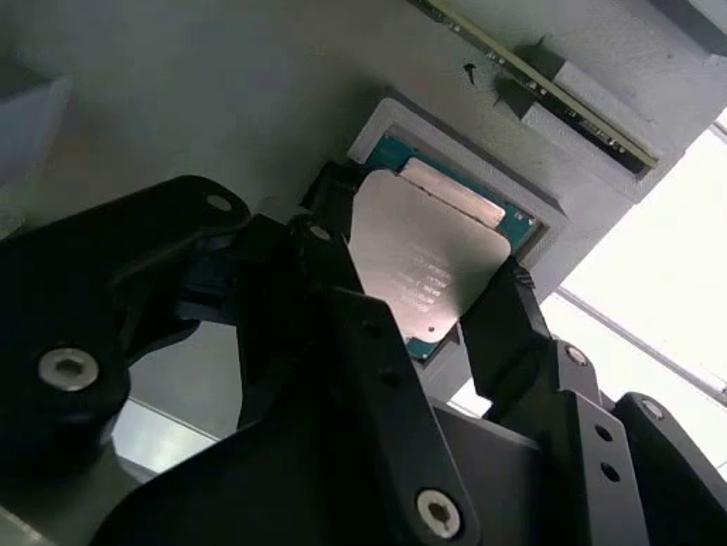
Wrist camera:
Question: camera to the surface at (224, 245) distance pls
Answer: 0.106 m

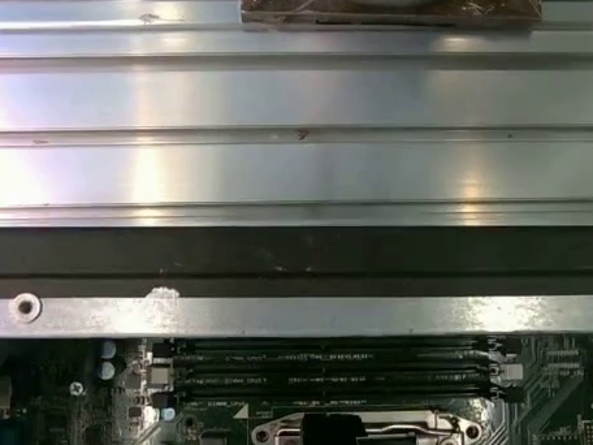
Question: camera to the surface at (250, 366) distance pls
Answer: 0.231 m

